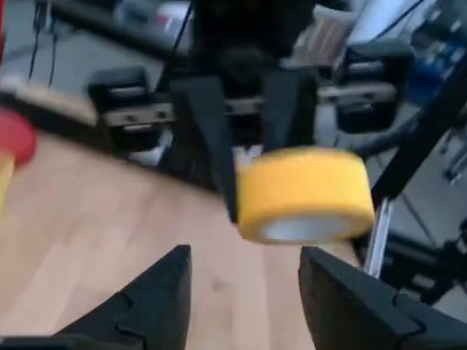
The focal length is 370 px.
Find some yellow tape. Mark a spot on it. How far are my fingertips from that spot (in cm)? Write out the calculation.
Where the fingertips would meet: pixel (243, 257), depth ≈ 11.0 cm
Yellow tape: pixel (303, 189), depth ≈ 14.8 cm
Forward = object depth − fingertip depth = 14.8 − 11.0 = 3.8 cm
Right of the fingertips ≈ 2.8 cm
Down from the fingertips ≈ -2.0 cm
Straight-line distance = √(forward² + right² + down²) = √(3.8² + 2.8² + (-2.0)²) = 5.1 cm
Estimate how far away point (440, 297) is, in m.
0.742
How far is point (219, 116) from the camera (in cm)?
19.3
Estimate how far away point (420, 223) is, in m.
3.060
